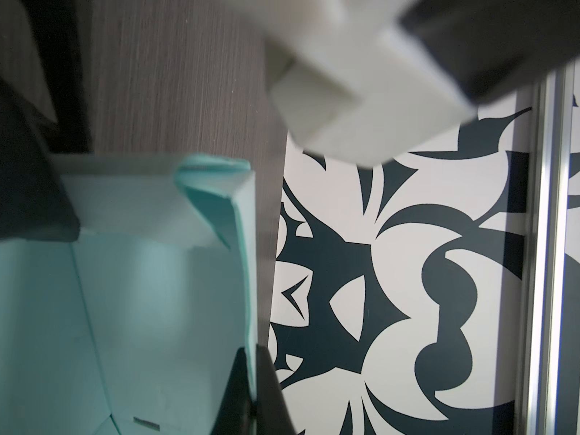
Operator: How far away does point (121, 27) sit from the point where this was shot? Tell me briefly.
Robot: 13.3 centimetres, roughly.
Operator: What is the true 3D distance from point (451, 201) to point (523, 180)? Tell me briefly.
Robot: The distance is about 9.7 centimetres.
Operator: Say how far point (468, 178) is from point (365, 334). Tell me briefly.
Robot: Close to 31.4 centimetres.
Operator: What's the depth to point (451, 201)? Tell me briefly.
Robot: Approximately 47.1 centimetres.
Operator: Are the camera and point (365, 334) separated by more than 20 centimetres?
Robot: Yep.
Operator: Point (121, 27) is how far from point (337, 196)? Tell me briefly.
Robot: Looks like 43.0 centimetres.
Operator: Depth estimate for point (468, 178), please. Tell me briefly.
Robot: Approximately 46.8 centimetres.
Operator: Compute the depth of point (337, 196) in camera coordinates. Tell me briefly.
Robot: Depth: 51.2 centimetres.
